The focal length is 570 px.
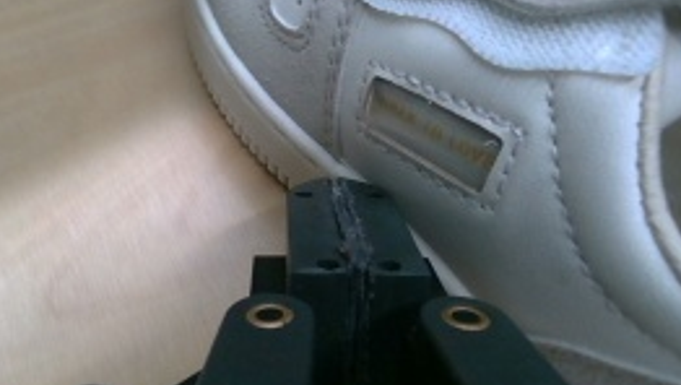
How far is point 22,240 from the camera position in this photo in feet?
0.345

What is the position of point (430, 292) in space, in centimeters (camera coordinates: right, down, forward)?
(1.2, 1.4, 7.8)

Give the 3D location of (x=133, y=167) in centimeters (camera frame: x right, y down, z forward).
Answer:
(-4.5, -0.5, 11.9)

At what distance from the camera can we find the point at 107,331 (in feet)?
0.334

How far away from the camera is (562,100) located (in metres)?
0.077

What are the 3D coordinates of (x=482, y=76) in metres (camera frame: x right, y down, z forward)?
(0.019, -0.016, 0.081)

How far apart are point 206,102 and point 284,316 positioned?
0.250 ft

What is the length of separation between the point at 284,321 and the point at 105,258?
0.056 m

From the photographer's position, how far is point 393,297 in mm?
76

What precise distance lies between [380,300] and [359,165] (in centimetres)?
3.1

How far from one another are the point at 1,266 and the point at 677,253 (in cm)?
11.1

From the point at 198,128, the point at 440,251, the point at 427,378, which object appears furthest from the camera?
the point at 198,128

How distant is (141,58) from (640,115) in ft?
0.349

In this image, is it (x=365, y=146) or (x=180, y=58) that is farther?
(x=180, y=58)

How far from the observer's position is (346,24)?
0.296 feet

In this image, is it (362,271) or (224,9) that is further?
(224,9)

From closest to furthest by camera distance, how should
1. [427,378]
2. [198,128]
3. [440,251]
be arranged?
1. [427,378]
2. [440,251]
3. [198,128]

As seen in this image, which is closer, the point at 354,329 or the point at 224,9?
the point at 354,329

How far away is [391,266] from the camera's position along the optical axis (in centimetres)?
7.9

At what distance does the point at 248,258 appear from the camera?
0.116 m

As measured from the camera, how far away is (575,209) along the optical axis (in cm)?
8.0

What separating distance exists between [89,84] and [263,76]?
0.051 meters

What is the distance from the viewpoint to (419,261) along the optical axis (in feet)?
0.259
